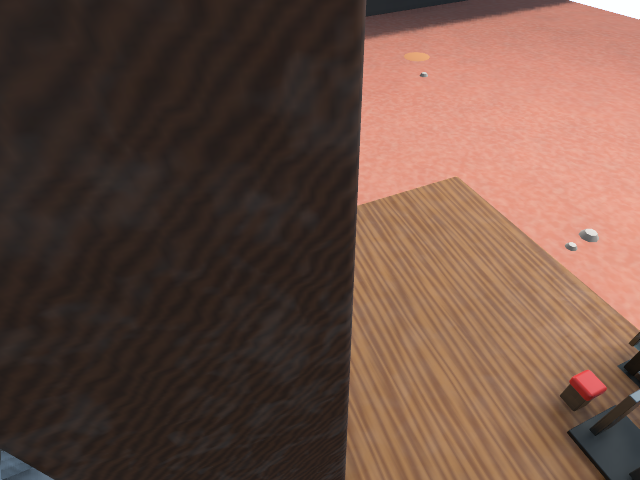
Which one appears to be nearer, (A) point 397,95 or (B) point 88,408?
(B) point 88,408

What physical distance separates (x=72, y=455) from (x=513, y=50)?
5145mm

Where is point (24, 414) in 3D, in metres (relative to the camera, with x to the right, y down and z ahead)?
(-0.173, 0.102, 0.228)

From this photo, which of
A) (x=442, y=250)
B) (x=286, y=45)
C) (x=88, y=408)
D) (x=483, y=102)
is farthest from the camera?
(x=483, y=102)

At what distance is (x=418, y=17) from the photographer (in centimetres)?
529.2

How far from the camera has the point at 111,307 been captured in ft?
0.663

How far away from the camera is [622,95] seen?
135.07 inches

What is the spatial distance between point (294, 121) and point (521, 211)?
2.517 m

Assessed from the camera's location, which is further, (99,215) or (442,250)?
(442,250)

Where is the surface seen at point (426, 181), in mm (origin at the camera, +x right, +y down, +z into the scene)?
(713, -392, 2615)

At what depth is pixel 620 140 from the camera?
290.4 cm

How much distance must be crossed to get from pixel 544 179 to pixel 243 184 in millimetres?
2871

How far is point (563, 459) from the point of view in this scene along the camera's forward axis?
698 millimetres

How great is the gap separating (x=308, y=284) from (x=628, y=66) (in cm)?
506.7

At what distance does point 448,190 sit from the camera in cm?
127.0

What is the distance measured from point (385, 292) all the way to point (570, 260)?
5.235ft

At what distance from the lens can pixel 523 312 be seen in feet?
3.031

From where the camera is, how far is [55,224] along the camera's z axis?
0.532ft

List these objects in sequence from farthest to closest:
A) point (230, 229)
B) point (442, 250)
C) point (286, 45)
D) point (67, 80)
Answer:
point (442, 250) → point (230, 229) → point (286, 45) → point (67, 80)

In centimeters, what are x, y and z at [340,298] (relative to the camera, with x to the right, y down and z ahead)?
(1.5, 4.2, 27.9)

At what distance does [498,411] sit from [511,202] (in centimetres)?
195.3

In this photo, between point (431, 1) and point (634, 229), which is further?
point (431, 1)

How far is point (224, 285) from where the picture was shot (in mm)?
224
